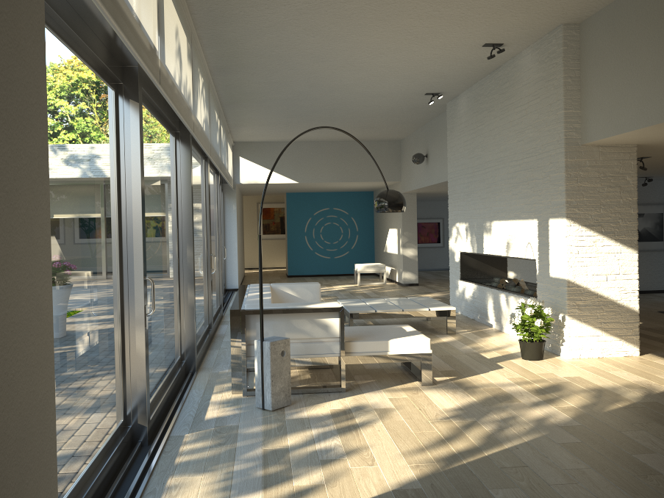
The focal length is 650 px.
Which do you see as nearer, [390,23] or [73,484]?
[73,484]

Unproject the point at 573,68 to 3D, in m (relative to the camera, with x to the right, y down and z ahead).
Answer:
(2.19, -1.64, 5.93)

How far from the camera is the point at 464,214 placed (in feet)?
29.3

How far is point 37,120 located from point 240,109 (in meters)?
8.15

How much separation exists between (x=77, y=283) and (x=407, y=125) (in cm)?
940

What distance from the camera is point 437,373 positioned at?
18.1 feet

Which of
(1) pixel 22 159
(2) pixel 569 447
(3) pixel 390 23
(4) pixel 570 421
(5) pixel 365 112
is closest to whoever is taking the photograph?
(1) pixel 22 159

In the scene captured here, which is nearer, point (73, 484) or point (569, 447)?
point (73, 484)

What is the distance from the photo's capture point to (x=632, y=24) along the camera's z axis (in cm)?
509

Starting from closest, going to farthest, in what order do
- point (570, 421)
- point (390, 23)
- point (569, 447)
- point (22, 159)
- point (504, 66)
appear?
point (22, 159) → point (569, 447) → point (570, 421) → point (390, 23) → point (504, 66)

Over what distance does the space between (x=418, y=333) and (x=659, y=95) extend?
2528 millimetres

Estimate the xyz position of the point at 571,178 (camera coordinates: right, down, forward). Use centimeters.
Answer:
(218, -65, 596)

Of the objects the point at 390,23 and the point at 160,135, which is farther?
the point at 390,23

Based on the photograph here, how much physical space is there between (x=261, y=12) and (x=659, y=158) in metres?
4.82

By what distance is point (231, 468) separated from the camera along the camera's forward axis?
11.2ft

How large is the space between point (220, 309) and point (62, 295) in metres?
6.76

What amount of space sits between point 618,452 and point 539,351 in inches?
95.8

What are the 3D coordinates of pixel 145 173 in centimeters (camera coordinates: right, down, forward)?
(-120, -49, 418)

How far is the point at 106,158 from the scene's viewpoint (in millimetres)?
3504

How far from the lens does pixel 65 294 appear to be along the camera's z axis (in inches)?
107

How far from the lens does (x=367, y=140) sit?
531 inches

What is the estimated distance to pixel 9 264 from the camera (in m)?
1.55

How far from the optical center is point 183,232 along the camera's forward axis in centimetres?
565
